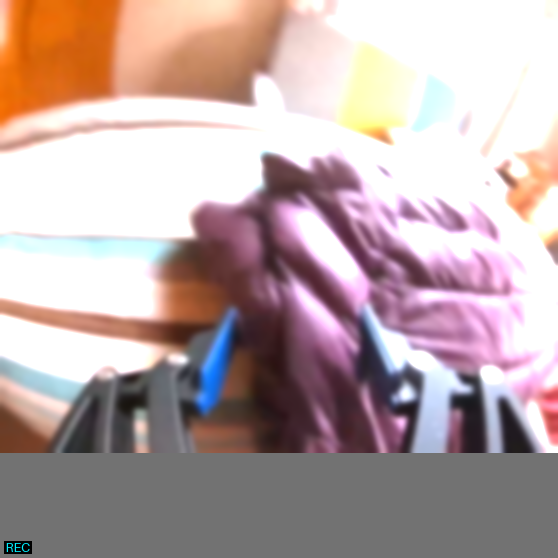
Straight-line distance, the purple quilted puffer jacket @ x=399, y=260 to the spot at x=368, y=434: 11.7cm.
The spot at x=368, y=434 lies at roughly 8.1cm from the camera.
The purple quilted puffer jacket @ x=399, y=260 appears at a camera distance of 16.4cm.
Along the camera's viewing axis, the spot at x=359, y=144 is 45.4cm out.
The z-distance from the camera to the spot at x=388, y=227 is 17.5cm.
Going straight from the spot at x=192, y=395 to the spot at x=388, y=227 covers 16.3cm.
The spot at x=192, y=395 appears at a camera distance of 6.0cm.
